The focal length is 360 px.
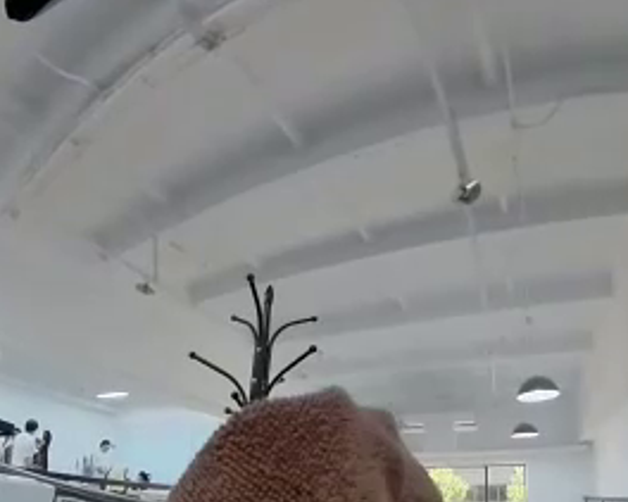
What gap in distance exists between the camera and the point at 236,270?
193.72 inches

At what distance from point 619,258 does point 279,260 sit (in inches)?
167.46

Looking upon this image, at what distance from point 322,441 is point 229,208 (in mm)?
4041

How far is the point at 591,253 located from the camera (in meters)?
3.767

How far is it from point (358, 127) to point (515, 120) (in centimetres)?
123.1

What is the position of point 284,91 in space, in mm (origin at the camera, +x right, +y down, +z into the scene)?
(-234, -1288, 2992)

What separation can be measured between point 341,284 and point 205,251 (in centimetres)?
184.2

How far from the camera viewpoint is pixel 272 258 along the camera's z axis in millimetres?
4801

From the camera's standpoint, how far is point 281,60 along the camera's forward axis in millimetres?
2773

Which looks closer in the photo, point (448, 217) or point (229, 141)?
point (229, 141)

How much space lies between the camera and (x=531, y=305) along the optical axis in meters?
4.390

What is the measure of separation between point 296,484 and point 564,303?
5409mm

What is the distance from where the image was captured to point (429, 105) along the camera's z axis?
287.8 centimetres

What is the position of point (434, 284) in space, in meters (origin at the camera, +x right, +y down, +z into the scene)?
(1.610, 0.394, 4.751)

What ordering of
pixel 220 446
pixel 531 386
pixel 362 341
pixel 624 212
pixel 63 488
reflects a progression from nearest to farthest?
pixel 220 446, pixel 63 488, pixel 624 212, pixel 531 386, pixel 362 341

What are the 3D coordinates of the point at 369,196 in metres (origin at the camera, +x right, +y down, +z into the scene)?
(0.567, -0.571, 3.832)

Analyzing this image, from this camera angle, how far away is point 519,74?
8.261 ft

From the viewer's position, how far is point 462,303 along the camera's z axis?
190.78 inches

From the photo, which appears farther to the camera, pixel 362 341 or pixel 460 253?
pixel 362 341

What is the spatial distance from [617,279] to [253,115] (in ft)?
14.619

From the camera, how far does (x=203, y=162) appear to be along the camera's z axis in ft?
11.640

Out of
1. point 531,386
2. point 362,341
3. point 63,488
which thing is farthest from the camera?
point 362,341

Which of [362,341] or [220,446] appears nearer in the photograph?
[220,446]
